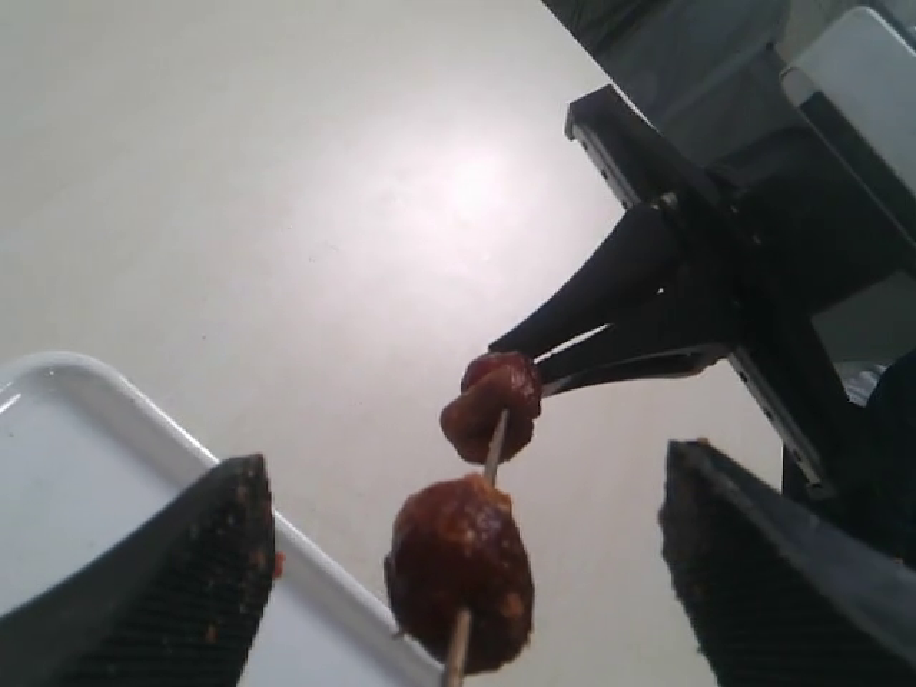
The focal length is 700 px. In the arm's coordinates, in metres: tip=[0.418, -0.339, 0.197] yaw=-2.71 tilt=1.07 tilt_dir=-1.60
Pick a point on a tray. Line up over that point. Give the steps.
Tray: at (80, 430)
Spot straight below the gripper: (87, 631)
Error right in the image ≈ -0.021 m
Error up in the image ≈ 0.074 m
Image right, in the arm's axes = (cos(yaw), sin(yaw)) = (cos(-2.71), sin(-2.71)) = (-0.908, -0.418)
Image up, in the arm's axes = (-sin(yaw), cos(yaw)) = (0.418, -0.908)
Move = error right × image right + error up × image up = -0.021 × (-0.908, -0.418) + 0.074 × (0.418, -0.908) = (0.050, -0.058) m
New position = tip + move = (0.418, -0.339) + (0.050, -0.058) = (0.468, -0.397) m
Length of the move = √(0.050² + (-0.058)²) = 0.077 m
Lined up before the move (within 0.02 m)? 0.077 ≥ 0.02, so no
